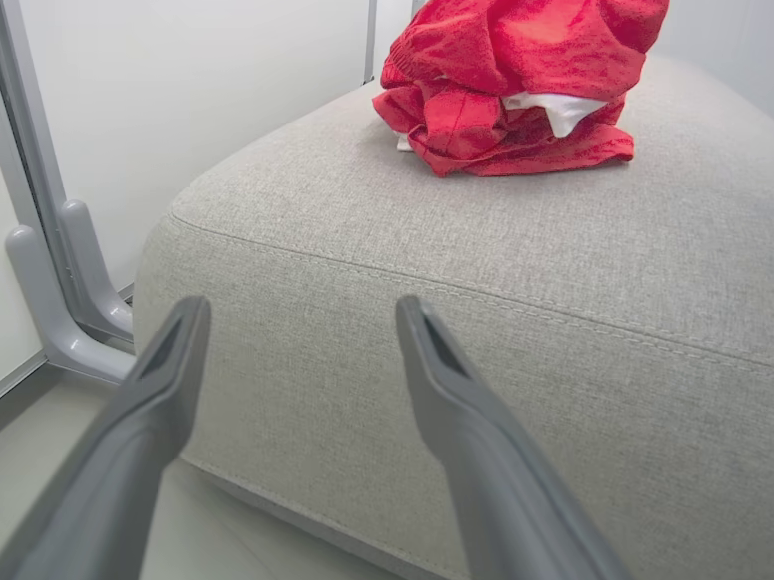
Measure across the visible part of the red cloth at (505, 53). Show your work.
True size ≈ 15.9 cm
Edge pixels: (390, 53), (645, 53)
Size in pixels = 645 - 390 = 255 px
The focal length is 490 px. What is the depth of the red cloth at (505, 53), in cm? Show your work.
Depth = focal length * true size / size in pixels = 490 * 15.9 / 255 = 30.6 cm
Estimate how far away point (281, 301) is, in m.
0.312
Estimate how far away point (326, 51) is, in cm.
119.2
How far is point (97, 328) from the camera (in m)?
0.677
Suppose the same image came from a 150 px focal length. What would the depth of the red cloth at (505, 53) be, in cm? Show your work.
Depth = focal length * true size / size in pixels = 150 * 15.9 / 255 = 9.4 cm
